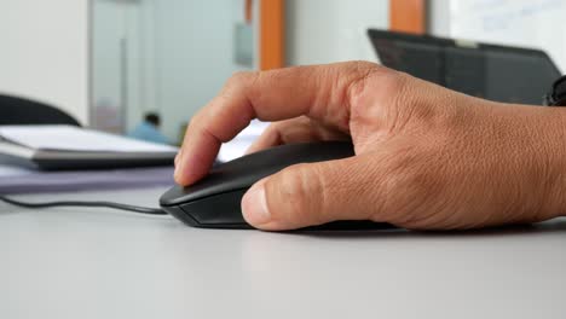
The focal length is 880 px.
Q: Work out how far the black computer mouse seen at x=240, y=178 is from the camera's viewpoint. [cm] Reply in plain English.
A: The black computer mouse seen at x=240, y=178 is at a depth of 36.7 centimetres.
Q: Distance of the point at x=221, y=110 from the lens? [cm] Reply in plain English.
A: Judging by eye, the point at x=221, y=110 is 37.8 centimetres from the camera.
Q: What's the depth of the point at x=189, y=204 in this frame? [cm] Reply in plain English.
A: Judging by eye, the point at x=189, y=204 is 36.7 centimetres from the camera.
Q: Please determine how far apart the black computer mouse seen at x=240, y=178 and the point at x=189, y=204 are. [cm] Reply in plain English.
A: The 3D distance between the black computer mouse seen at x=240, y=178 and the point at x=189, y=204 comes to 2.4 centimetres.
Q: how far between the point at x=221, y=110 and the point at x=456, y=149
[cm] Reply in plain English.
A: Measured point to point, the point at x=221, y=110 and the point at x=456, y=149 are 10.1 centimetres apart.
Q: Camera-to-point at x=265, y=197 range? [cm] Reply in plain English.
A: The point at x=265, y=197 appears at a camera distance of 34.3 centimetres.
